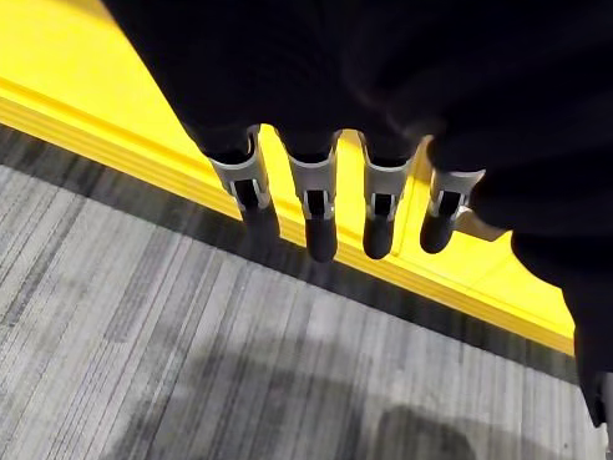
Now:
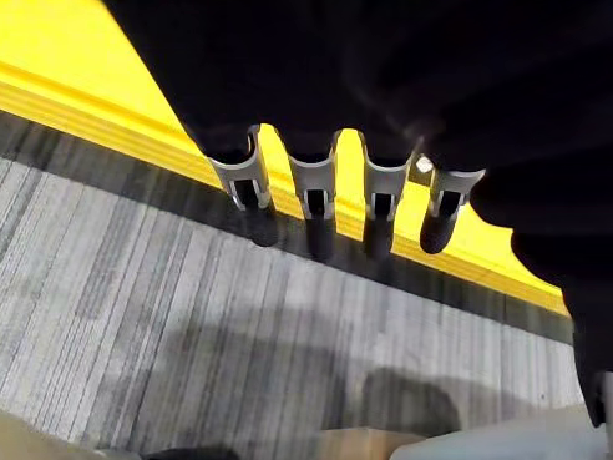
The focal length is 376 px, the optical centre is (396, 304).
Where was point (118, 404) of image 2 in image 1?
[136, 428]
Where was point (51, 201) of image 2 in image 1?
[92, 226]
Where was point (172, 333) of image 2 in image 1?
[194, 359]
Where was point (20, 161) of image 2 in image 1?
[66, 187]
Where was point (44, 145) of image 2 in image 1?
[89, 175]
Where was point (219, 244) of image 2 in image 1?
[247, 275]
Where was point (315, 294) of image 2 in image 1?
[337, 327]
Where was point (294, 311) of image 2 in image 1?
[315, 342]
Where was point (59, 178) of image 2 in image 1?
[101, 205]
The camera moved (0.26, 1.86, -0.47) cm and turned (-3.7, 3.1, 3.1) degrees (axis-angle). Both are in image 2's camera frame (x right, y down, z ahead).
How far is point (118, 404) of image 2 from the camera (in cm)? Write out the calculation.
Same point in image 1: (136, 428)
Lens distortion: small
Without the rotation = (136, 428) rotated by (3.7, -3.1, -3.1) degrees = (117, 420)
Parallax in y = 420 − 404 = 16 px
Pixels from centre = 420 − 304 = 116 px
Depth = (focal length × move down − pixels from centre × move ahead) / parallax = (376 × 1.86 − 116 × (-0.47)) / 16 = (699.36 − (-54.52)) / 16 = 753.88 / 16 = 47.1 cm
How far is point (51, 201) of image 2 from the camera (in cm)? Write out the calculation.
Same point in image 1: (92, 226)
Lens distortion: small
Without the rotation = (92, 226) rotated by (3.7, -3.1, -3.1) degrees = (47, 214)
Parallax in y = 214 − 201 = 13 px
Pixels from centre = 214 − 304 = -90 px
Depth = (focal length × move down − pixels from centre × move ahead) / parallax = (376 × 1.86 − (-90) × (-0.47)) / 13 = (699.36 − 42.3) / 13 = 657.06 / 13 = 50.5 cm
